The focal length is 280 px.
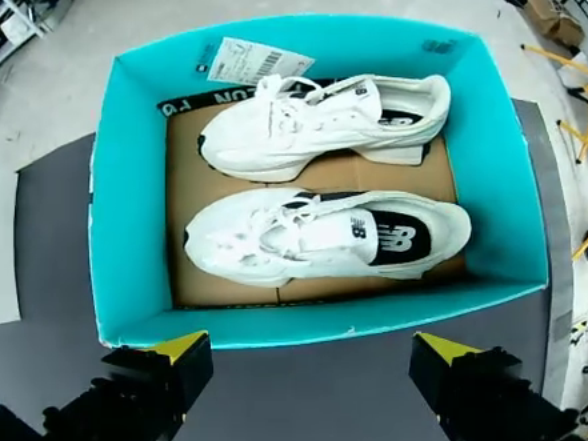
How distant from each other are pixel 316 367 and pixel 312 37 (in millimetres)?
383

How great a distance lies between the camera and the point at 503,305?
1.050 ft

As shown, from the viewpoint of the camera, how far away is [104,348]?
327 millimetres

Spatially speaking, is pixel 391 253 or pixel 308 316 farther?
pixel 391 253

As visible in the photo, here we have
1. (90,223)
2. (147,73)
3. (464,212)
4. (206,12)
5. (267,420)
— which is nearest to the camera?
(90,223)

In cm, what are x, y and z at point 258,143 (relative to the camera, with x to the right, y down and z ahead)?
(-3.8, -8.1, 28.6)

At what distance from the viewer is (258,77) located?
0.310 metres

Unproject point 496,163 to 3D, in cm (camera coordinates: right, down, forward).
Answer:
(22.0, -6.6, 24.4)

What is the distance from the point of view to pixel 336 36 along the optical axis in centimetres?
24.6

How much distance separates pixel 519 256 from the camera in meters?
0.218

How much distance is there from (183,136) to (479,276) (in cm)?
43.5

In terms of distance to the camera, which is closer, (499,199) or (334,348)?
(499,199)

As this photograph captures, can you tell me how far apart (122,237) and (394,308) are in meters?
0.263

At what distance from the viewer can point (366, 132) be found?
257 mm

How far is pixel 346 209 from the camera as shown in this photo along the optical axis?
25.5 centimetres

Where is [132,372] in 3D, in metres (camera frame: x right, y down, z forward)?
(-0.048, 0.043, 0.063)

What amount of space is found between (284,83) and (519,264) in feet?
1.031

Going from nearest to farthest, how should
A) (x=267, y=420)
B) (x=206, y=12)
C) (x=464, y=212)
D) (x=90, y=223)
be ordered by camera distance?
(x=90, y=223) < (x=464, y=212) < (x=267, y=420) < (x=206, y=12)

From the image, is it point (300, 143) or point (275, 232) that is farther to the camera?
point (300, 143)

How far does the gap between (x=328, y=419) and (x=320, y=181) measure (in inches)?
12.54

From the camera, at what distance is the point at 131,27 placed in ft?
1.456

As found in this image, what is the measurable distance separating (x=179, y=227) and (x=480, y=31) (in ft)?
2.302

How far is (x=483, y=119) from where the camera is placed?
0.251m
